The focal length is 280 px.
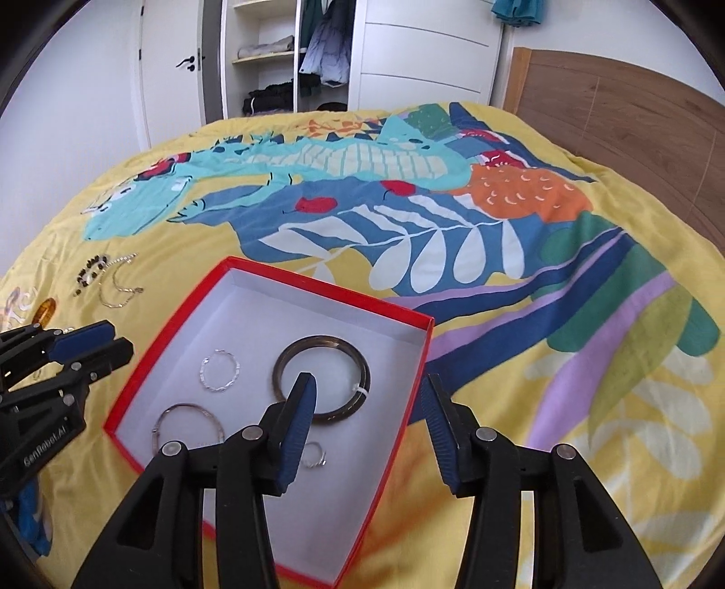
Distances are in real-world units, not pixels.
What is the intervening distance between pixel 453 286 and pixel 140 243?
0.453 m

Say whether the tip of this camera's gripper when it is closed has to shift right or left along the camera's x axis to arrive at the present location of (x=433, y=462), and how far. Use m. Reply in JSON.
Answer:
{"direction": "right", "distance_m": 0.042}

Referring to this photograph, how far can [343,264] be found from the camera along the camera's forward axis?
0.292 m

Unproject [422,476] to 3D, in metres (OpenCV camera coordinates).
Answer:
(0.035, 0.110, 0.158)

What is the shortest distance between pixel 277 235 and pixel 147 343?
196 millimetres

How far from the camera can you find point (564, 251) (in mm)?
278

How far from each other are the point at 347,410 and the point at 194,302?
165 mm

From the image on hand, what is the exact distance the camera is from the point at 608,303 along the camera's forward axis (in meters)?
0.209

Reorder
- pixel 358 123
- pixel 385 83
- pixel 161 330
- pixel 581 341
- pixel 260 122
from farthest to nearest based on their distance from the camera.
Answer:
pixel 385 83, pixel 260 122, pixel 358 123, pixel 581 341, pixel 161 330

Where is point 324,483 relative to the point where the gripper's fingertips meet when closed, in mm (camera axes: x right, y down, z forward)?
(-31, 80, 30)

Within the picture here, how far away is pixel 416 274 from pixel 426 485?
7.97 inches

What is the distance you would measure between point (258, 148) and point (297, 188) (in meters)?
0.311

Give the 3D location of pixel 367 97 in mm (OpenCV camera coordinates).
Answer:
(-9, -1052, 1096)

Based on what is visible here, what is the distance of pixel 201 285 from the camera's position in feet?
0.730

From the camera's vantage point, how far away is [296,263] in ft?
0.960

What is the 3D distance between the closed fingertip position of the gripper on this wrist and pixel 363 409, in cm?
7.5

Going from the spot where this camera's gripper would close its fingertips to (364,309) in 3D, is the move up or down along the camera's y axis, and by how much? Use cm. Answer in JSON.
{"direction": "up", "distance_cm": 3.6}

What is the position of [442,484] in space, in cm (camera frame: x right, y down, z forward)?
(4.7, 11.3, 15.1)

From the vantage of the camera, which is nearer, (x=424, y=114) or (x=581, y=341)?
(x=581, y=341)

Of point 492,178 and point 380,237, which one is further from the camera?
point 492,178

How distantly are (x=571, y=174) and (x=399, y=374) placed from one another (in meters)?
0.469

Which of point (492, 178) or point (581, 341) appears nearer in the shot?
point (581, 341)

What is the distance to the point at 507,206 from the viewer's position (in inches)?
14.39

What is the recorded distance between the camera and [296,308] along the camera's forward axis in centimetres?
25.2

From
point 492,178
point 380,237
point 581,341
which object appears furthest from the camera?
point 492,178

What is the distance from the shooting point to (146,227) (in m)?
0.349

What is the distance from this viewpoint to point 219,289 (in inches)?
9.71
